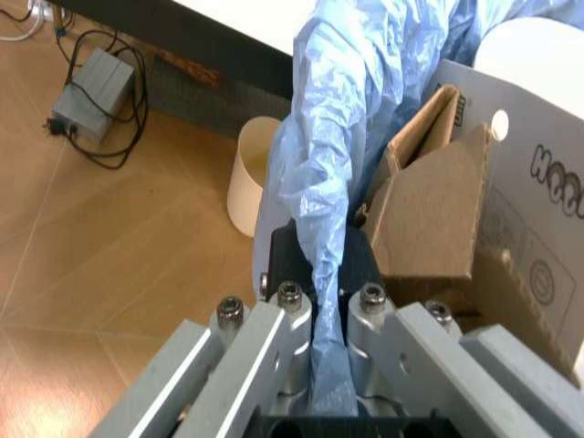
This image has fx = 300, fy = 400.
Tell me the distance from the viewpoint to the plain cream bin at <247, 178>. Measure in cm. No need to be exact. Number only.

83

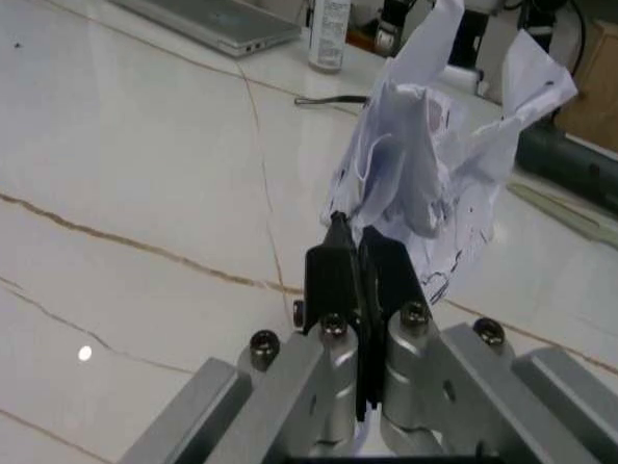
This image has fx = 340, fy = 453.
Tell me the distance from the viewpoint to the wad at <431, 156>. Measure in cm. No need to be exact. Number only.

13

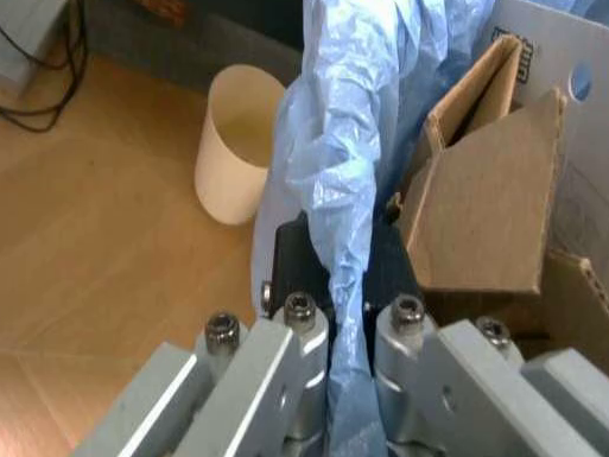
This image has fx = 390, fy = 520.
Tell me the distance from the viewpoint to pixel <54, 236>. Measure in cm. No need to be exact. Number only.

81

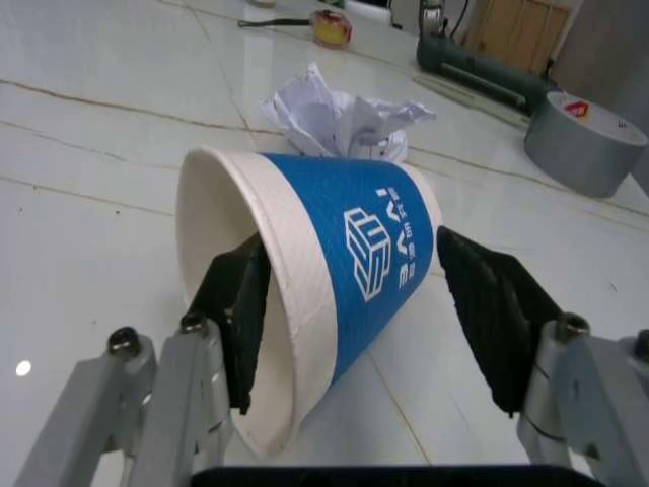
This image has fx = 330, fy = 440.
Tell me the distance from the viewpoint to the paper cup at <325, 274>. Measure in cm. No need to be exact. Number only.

11

